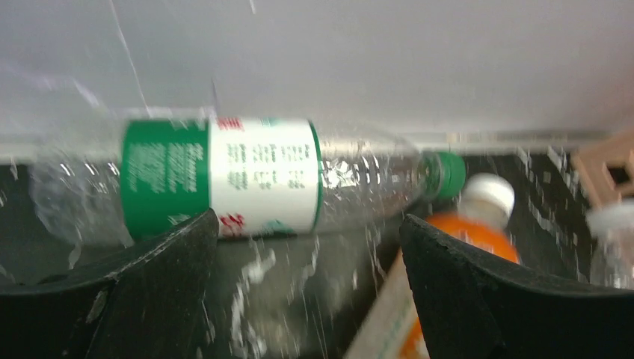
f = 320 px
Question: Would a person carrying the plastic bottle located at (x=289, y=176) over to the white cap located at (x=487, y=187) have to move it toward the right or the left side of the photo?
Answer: Right

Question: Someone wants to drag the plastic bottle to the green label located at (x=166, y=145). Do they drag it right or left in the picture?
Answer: Left

